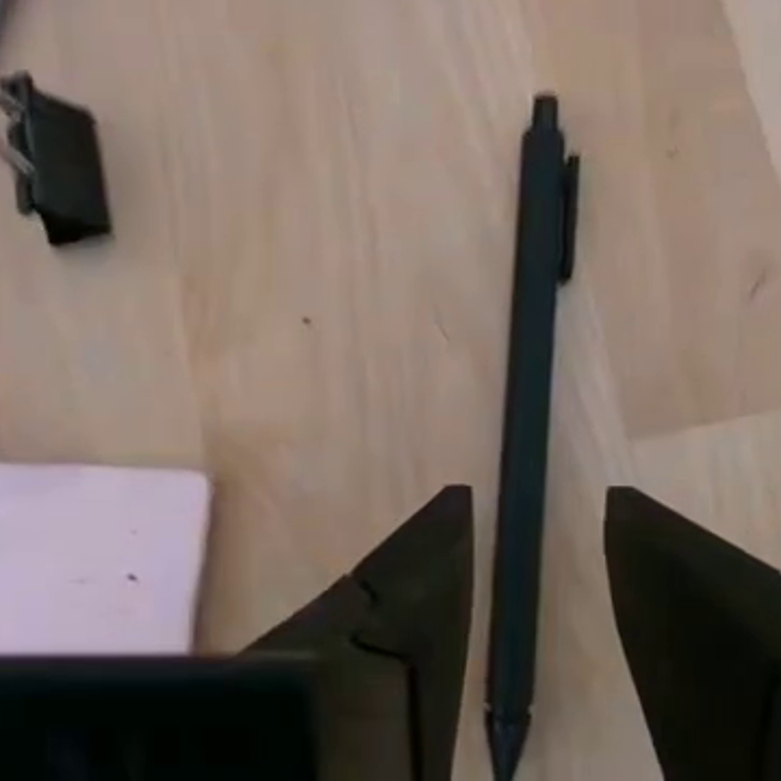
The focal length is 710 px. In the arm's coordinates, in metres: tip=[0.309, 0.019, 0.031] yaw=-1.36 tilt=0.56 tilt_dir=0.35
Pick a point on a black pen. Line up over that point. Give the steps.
Black pen: at (523, 413)
Where the gripper would land: (536, 517)
Gap right in the picture ≈ -0.001 m
Gap up in the picture ≈ 0.022 m
Picture right, in the arm's axes = (cos(yaw), sin(yaw)) = (cos(-1.36), sin(-1.36)) = (0.209, -0.978)
Picture up, in the arm's axes = (-sin(yaw), cos(yaw)) = (0.978, 0.209)
Move = gap right × picture right + gap up × picture up = -0.001 × (0.209, -0.978) + 0.022 × (0.978, 0.209) = (0.021, 0.006) m
Target = tip + move = (0.309, 0.019) + (0.021, 0.006) = (0.330, 0.025) m
Distance to move = √(0.021² + 0.006²) = 0.022 m
Lined up before the move (within 0.02 m)? 0.022 ≥ 0.02, so no
